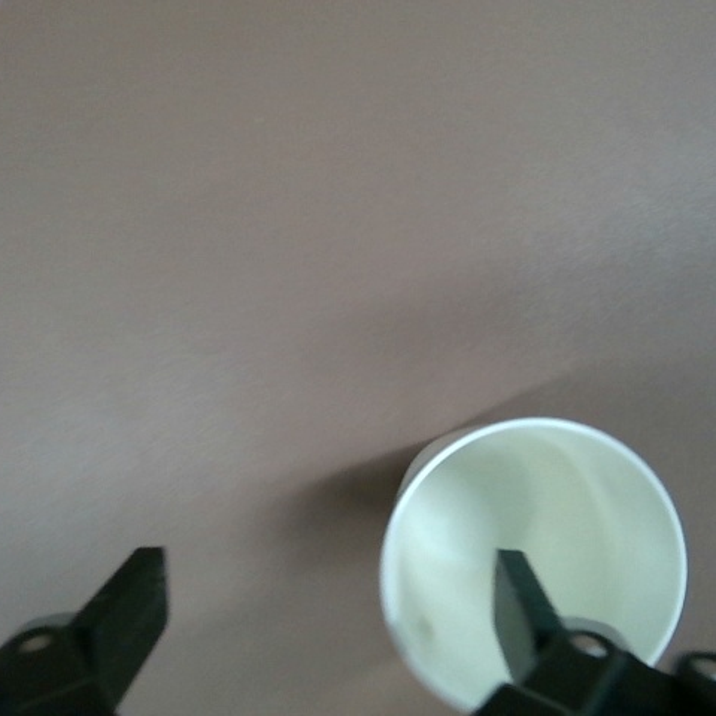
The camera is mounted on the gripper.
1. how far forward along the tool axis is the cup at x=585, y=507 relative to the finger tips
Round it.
About 3 cm.
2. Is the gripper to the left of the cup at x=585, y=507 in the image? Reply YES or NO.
YES.
